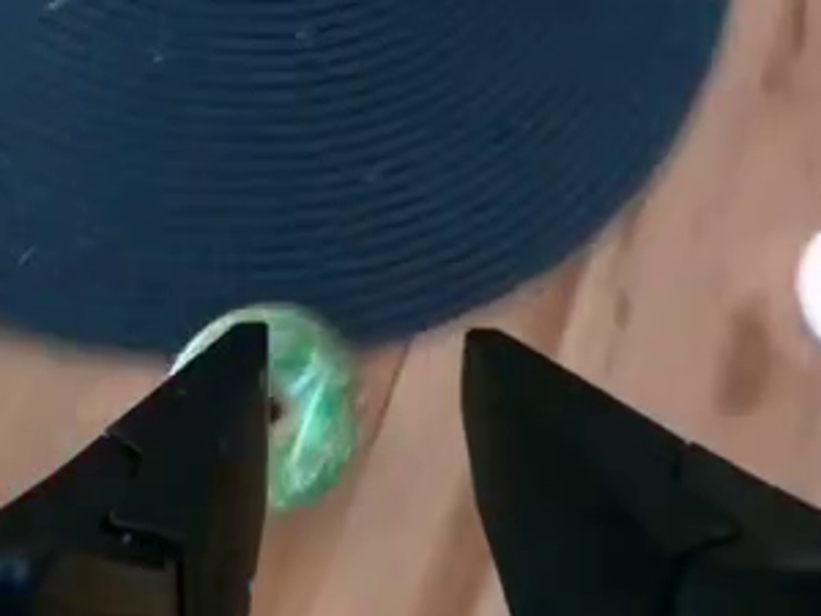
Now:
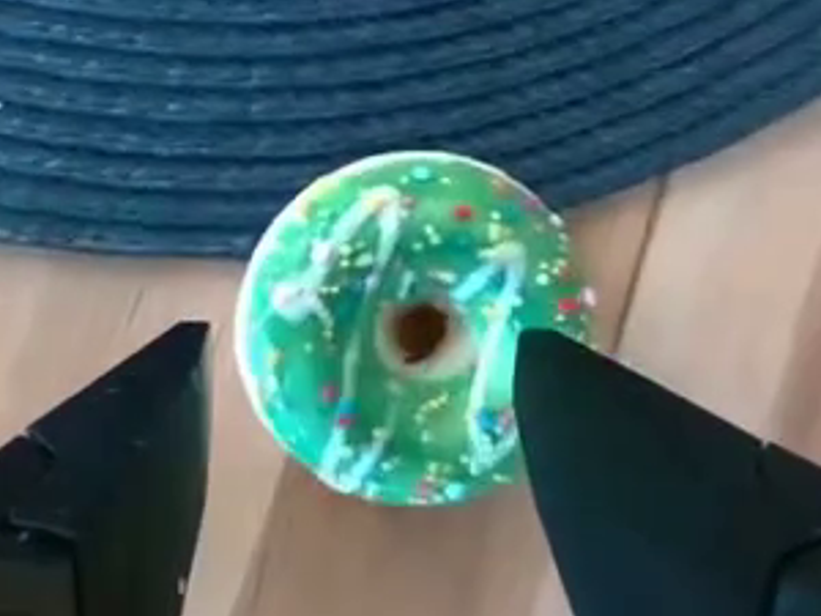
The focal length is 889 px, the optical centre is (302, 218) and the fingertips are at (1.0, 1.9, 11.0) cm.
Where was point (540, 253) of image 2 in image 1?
[338, 372]
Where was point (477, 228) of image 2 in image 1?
[305, 352]
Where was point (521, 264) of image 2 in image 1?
[327, 377]
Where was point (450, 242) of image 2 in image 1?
[290, 358]
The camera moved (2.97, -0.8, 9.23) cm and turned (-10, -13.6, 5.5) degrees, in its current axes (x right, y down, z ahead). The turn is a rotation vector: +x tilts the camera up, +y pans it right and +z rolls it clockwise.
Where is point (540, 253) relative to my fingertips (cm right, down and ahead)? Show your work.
Same point in image 1: (338, 372)
Lens distortion: small
Without the rotation = (338, 372) rotated by (10, 13.6, -5.5) degrees = (561, 203)
Disparity in y = 203 - 253 = -50 px
Pixels from centre = 203 - 218 = -15 px
Depth = (focal length × move down - pixels from centre × move ahead) / disparity = (889 × (-0.8) - (-15) × 9.23) / (-50) = (-711.2 - (-138.45)) / (-50) = -572.75 / (-50) = 11.5 cm
Right of the camera = (x - centre x) × depth / focal length = (540 - 302) × 11.5 / 889 = 3.1 cm
Down from the camera = (y - centre y) × depth / focal length = (253 - 218) × 11.5 / 889 = 0.5 cm
Offset = (right, down, depth) - fingertips = (3.1, 0.5, 11.5) - (1.0, 1.9, 11.0) = (2.1, -1.4, 0.5) cm
If I closed now, would that point be between the fingertips? maybe
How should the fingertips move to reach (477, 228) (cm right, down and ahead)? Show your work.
Same point in image 1: (305, 352)
Lens distortion: small
Without the rotation = (305, 352) rotated by (10, 13.6, -5.5) degrees = (525, 186)
Disparity in x = 525 - 477 = 48 px
Pixels from centre = 525 - 302 = 223 px
Depth = (focal length × move right - pixels from centre × move ahead) / disparity = (889 × 2.97 - 223 × 9.23) / 48 = (2640.33 - 2058.29) / 48 = 582.04 / 48 = 12.1 cm
Right of the camera = (x - centre x) × depth / focal length = (477 - 302) × 12.1 / 889 = 2.4 cm
Down from the camera = (y - centre y) × depth / focal length = (228 - 218) × 12.1 / 889 = 0.1 cm
Offset = (right, down, depth) - fingertips = (2.4, 0.1, 12.1) - (1.0, 1.9, 11.0) = (1.4, -1.8, 1.1) cm
If I closed now, would that point be between the fingertips? no
